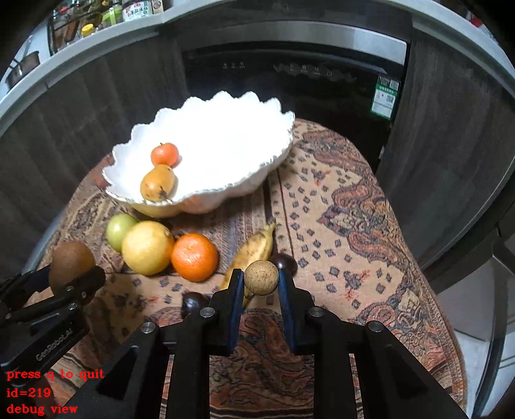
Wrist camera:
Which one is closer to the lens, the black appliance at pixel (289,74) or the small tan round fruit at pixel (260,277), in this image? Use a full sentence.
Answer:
The small tan round fruit is closer to the camera.
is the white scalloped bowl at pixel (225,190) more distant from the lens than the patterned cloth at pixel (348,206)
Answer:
No
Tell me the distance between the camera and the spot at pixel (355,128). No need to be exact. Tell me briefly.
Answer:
I'd estimate 365 millimetres.
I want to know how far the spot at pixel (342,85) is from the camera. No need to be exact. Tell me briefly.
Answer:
I'd say 305 millimetres.
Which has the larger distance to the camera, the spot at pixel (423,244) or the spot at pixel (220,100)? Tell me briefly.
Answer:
I'd go with the spot at pixel (423,244).
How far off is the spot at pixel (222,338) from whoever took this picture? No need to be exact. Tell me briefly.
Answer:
The depth is 63 millimetres.
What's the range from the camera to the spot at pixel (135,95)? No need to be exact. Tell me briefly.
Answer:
That's 408 millimetres.
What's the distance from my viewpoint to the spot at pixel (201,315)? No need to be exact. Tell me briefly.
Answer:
The depth is 70 millimetres.
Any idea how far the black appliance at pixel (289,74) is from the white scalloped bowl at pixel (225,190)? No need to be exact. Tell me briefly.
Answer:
Around 351 millimetres, point to point.
